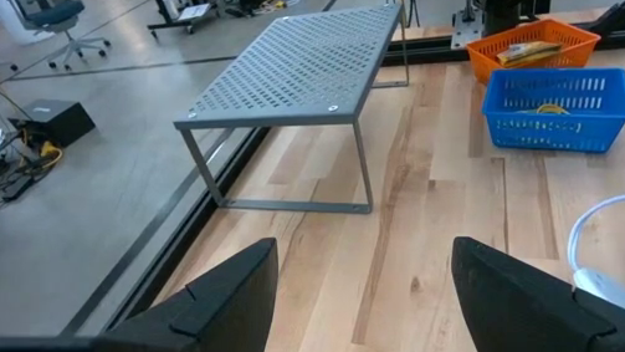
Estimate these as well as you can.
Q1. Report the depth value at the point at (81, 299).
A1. 1.715 m.

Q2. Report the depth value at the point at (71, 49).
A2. 4.292 m.

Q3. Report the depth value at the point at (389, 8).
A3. 0.593 m.

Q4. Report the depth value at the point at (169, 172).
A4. 2.316 m.

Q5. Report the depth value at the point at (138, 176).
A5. 2.362 m.

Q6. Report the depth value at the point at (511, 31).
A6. 0.624 m.

